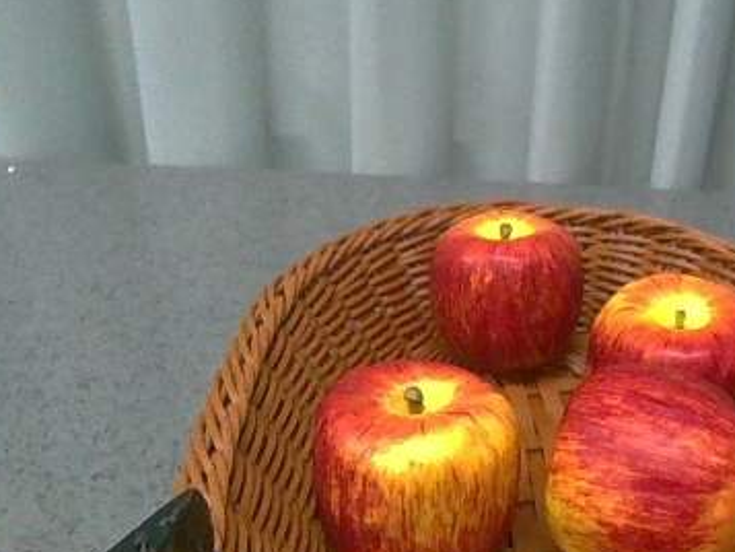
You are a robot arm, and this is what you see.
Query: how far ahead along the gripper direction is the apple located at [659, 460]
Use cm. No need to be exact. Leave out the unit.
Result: 11
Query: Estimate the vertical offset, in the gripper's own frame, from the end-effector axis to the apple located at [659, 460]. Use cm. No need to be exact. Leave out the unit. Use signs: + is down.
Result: 8
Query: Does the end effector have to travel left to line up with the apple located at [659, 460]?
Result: No.
